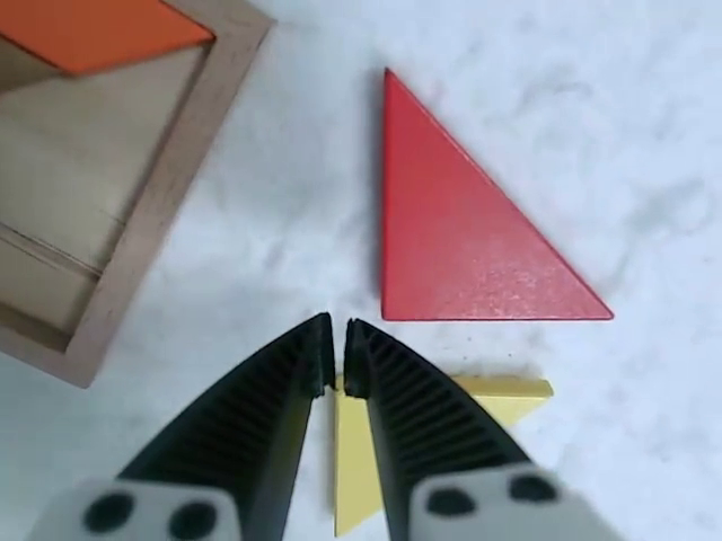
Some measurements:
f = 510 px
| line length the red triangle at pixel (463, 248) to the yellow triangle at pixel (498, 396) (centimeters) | 5.1 |
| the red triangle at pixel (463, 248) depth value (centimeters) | 13.7 |
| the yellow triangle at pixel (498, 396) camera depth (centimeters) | 15.7 |
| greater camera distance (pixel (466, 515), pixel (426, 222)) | pixel (426, 222) |
